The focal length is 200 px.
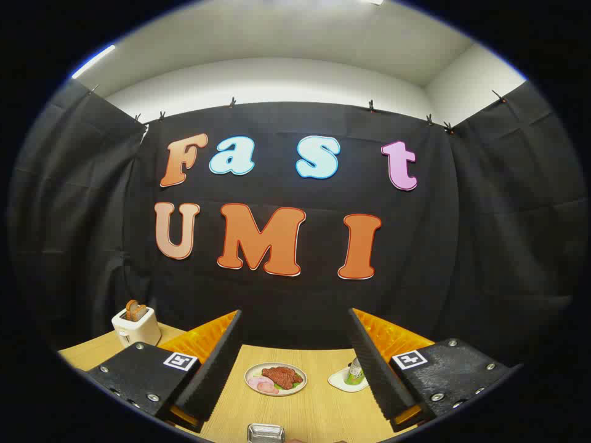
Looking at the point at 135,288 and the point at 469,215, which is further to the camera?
the point at 135,288

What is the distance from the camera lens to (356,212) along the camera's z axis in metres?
0.791

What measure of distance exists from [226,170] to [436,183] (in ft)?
3.220

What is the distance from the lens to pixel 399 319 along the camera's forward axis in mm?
748

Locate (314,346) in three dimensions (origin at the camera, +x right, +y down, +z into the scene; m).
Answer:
(0.089, 0.659, 0.761)

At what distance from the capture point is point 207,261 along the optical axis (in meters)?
0.821

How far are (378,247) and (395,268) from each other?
13.8 centimetres

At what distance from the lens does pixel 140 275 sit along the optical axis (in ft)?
2.746

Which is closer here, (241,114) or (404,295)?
(404,295)

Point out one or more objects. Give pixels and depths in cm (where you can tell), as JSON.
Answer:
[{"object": "wooden table", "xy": [317, 412]}, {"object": "white toaster", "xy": [135, 326]}, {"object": "green-labelled bottle", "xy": [354, 371], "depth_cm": 43.2}, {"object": "shiny wire-mesh container", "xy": [266, 432]}, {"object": "round plate", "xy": [250, 373], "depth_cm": 47.7}]

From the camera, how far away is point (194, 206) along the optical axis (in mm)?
840

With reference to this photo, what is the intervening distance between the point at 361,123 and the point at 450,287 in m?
1.027

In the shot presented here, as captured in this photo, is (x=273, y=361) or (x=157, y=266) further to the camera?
(x=157, y=266)

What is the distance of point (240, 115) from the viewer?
86.4cm

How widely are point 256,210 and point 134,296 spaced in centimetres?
96.3

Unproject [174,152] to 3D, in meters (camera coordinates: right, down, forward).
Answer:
(-0.643, -0.431, 0.876)

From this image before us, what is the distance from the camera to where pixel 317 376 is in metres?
0.490

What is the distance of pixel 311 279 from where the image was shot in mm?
785
